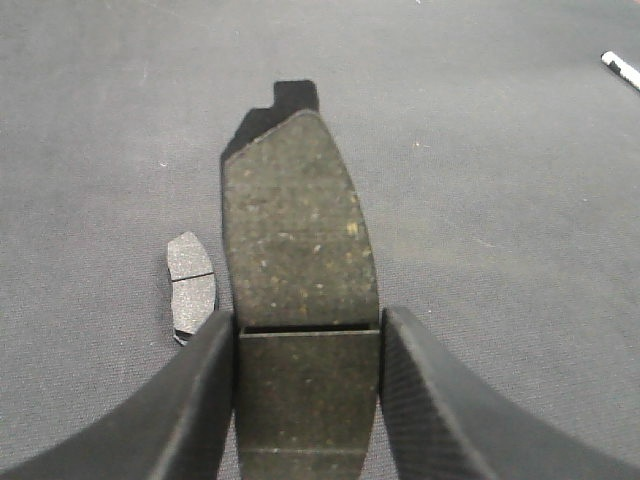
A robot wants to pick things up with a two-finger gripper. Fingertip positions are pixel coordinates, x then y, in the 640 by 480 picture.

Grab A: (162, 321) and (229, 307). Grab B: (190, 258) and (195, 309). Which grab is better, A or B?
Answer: A

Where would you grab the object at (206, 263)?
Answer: [[157, 289], [227, 278]]

